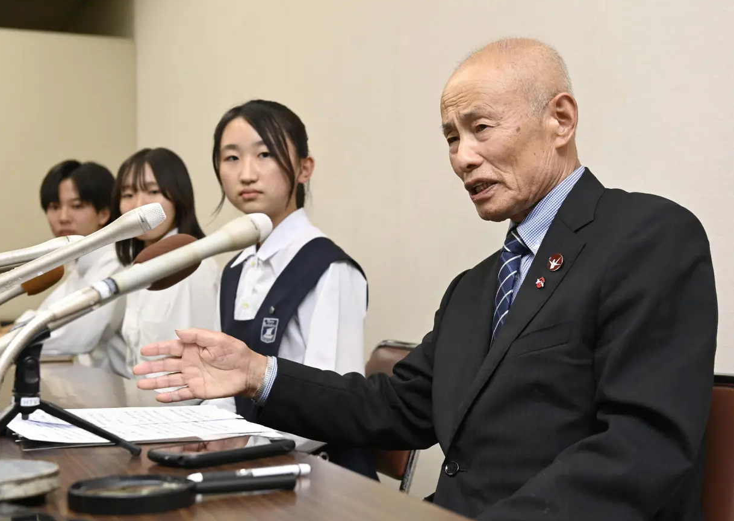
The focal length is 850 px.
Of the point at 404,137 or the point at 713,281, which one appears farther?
the point at 404,137

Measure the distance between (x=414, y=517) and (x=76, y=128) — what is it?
16.8 ft

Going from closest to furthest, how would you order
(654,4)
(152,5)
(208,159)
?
1. (654,4)
2. (208,159)
3. (152,5)

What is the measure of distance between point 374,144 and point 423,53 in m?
0.38

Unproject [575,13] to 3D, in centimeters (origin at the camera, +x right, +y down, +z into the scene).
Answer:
(48, -56, 194)

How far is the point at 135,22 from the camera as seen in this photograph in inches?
220

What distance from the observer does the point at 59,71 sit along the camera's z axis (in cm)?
539

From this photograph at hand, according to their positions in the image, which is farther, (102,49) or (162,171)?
(102,49)

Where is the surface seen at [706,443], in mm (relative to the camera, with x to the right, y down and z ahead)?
(442, 238, 1111)

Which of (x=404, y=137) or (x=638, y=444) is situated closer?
(x=638, y=444)

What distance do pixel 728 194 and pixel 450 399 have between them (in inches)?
27.4

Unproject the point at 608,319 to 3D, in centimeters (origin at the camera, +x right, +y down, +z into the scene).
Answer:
(31, 8, 110)

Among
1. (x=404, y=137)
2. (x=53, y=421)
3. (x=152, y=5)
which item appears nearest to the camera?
(x=53, y=421)

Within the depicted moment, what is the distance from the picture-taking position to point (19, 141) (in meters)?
5.27

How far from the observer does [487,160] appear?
4.33ft

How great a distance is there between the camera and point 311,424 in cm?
131

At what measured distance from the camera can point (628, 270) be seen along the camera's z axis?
110 cm

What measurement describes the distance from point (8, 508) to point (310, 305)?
1237 millimetres

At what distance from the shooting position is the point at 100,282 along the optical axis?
2.66ft

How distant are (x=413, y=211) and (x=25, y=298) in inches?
133

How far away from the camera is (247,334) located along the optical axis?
2.04m

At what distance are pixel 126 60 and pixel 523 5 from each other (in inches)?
160

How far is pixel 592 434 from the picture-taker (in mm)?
1115
